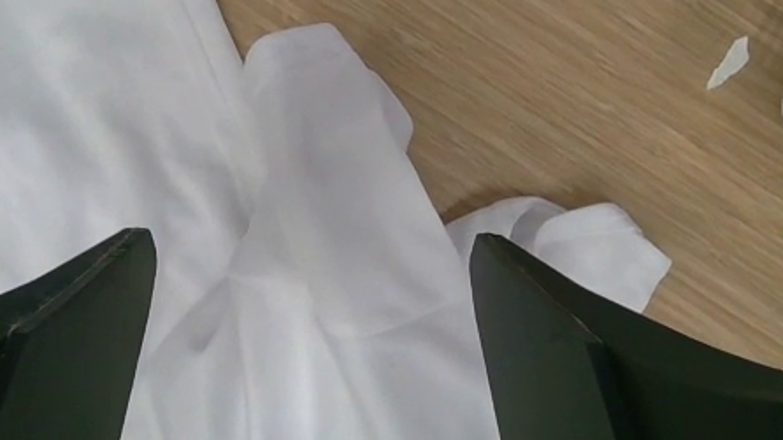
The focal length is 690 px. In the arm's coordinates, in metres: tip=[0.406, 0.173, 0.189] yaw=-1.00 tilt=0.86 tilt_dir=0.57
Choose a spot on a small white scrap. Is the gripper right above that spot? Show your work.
Small white scrap: pixel (736, 55)
Spot straight below the gripper: (314, 202)
Offset right in the picture ≈ 0.196 m
Offset up in the picture ≈ 0.068 m
Picture right, in the arm's axes = (cos(yaw), sin(yaw)) = (cos(-1.00), sin(-1.00)) = (0.540, -0.841)
Picture up, in the arm's axes = (-sin(yaw), cos(yaw)) = (0.841, 0.540)
Move = offset right · picture right + offset up · picture up = 0.196 · (0.540, -0.841) + 0.068 · (0.841, 0.540) = (0.163, -0.128) m
Goal = tip + move = (0.406, 0.173) + (0.163, -0.128) = (0.569, 0.045) m
Length of the move = √(0.163² + (-0.128)²) = 0.207 m
Lined up (within 0.02 m)? 0.207 ≥ 0.02, so no
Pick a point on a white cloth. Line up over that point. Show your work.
White cloth: pixel (4, 81)
Spot straight below the gripper: (314, 202)
Offset right in the picture ≈ -0.145 m
Offset up in the picture ≈ 0.054 m
Picture right, in the arm's axes = (cos(yaw), sin(yaw)) = (cos(-1.00), sin(-1.00)) = (0.540, -0.841)
Picture up, in the arm's axes = (-sin(yaw), cos(yaw)) = (0.841, 0.540)
Move = offset right · picture right + offset up · picture up = -0.145 · (0.540, -0.841) + 0.054 · (0.841, 0.540) = (-0.033, 0.151) m
Goal = tip + move = (0.406, 0.173) + (-0.033, 0.151) = (0.373, 0.324) m
Length of the move = √((-0.033)² + 0.151²) = 0.155 m
Lined up before the move (within 0.02 m)? 0.155 ≥ 0.02, so no
